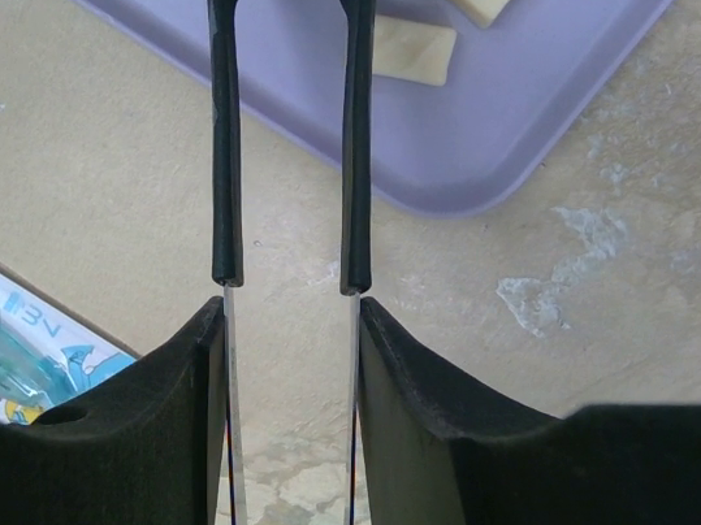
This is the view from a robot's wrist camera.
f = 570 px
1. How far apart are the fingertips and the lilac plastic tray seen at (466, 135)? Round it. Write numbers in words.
Four inches
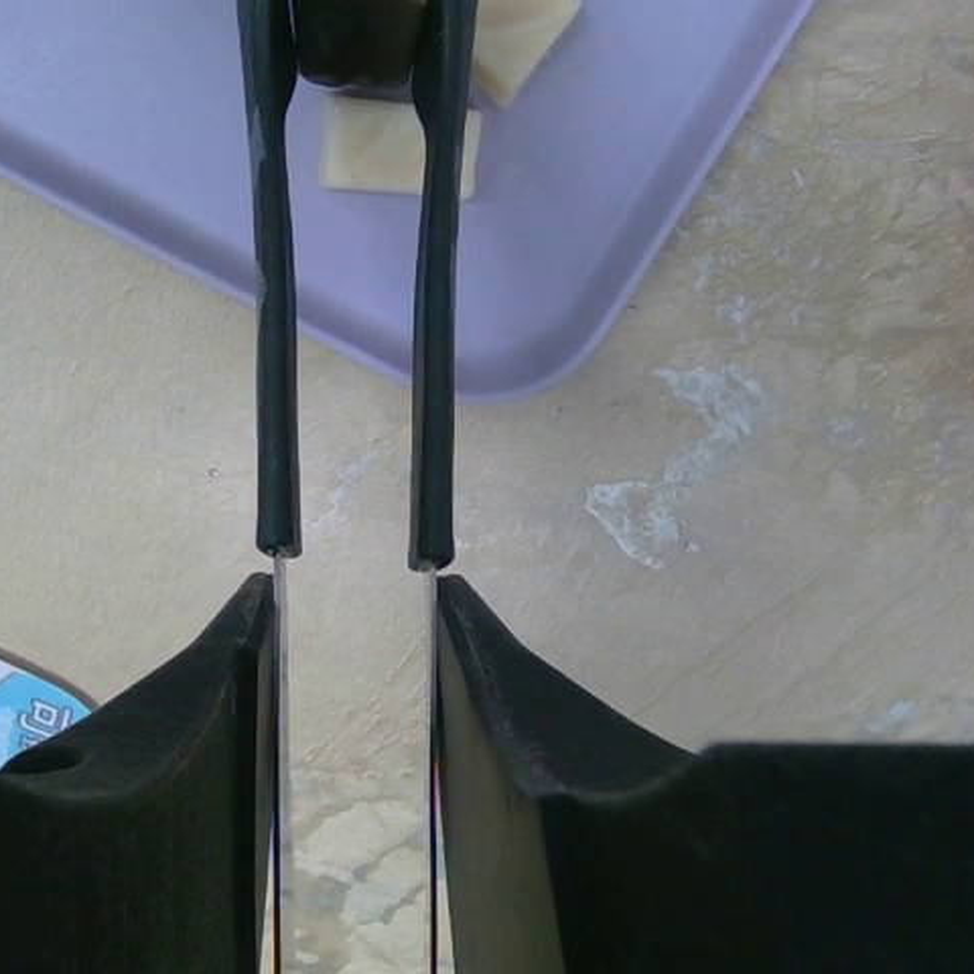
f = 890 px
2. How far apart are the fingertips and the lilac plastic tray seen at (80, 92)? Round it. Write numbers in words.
Five inches
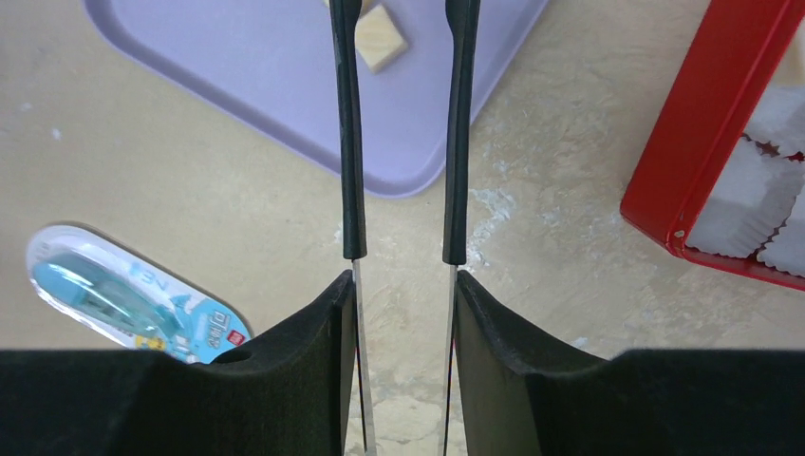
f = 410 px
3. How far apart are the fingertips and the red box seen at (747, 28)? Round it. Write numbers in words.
Eight inches
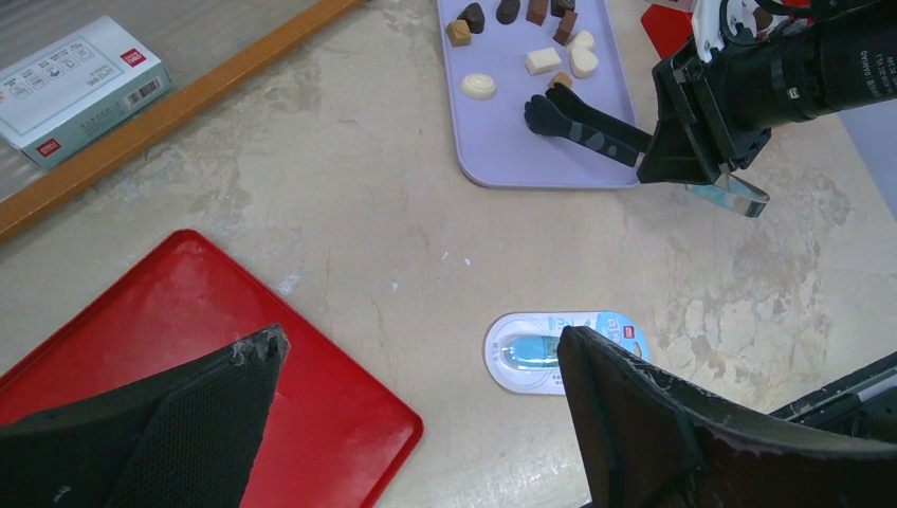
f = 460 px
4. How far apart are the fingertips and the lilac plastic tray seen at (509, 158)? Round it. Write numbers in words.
Fourteen inches
